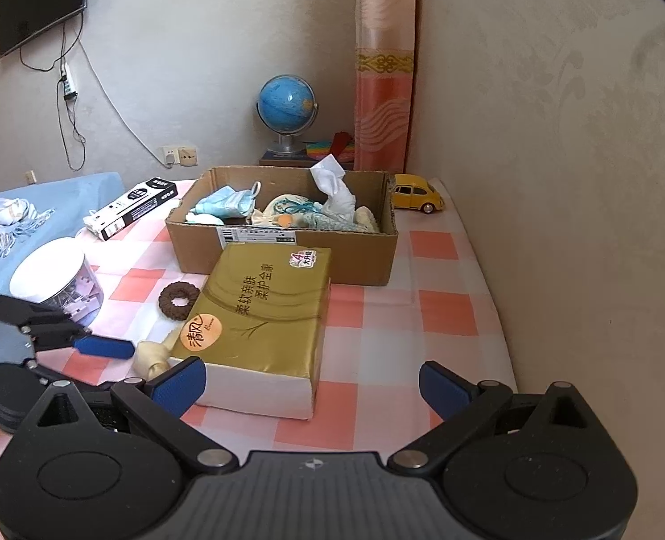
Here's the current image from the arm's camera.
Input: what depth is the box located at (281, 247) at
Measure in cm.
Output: about 27.8 cm
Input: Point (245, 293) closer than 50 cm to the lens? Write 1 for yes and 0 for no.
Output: 1
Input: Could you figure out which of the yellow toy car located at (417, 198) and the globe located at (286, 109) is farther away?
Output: the globe
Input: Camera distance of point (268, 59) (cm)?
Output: about 104.9 cm
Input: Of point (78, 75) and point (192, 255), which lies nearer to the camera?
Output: point (192, 255)
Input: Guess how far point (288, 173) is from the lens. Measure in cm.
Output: about 39.6 cm
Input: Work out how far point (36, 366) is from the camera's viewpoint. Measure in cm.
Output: about 13.6 cm
